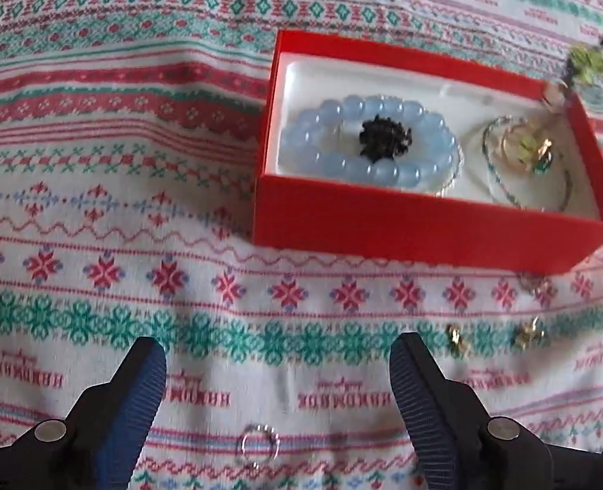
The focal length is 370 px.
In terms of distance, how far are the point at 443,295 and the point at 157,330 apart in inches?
5.32

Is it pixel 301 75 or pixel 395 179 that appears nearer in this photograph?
pixel 395 179

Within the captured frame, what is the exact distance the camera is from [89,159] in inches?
7.66

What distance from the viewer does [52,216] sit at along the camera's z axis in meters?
0.18

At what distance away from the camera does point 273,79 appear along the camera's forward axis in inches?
7.20

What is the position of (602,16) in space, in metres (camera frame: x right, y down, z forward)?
(0.329, -0.238, 0.337)

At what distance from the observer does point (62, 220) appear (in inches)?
7.00

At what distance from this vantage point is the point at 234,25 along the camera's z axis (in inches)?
10.12

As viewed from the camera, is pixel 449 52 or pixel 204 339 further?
pixel 449 52

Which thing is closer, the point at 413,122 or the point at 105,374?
the point at 105,374

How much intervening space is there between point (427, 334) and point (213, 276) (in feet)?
0.33

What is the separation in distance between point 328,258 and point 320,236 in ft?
0.07

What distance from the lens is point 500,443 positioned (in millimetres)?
69

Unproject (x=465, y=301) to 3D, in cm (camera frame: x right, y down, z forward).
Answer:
(8.3, 2.9, 20.9)

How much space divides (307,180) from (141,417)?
0.10 m

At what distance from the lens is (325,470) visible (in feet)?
0.54

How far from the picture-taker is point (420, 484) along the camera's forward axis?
16.4 centimetres

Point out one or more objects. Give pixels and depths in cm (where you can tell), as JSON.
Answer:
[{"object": "small silver ring", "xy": [258, 444]}, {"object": "red jewelry box", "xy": [430, 233], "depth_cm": 18.7}, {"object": "pale blue bead bracelet", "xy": [365, 147]}]
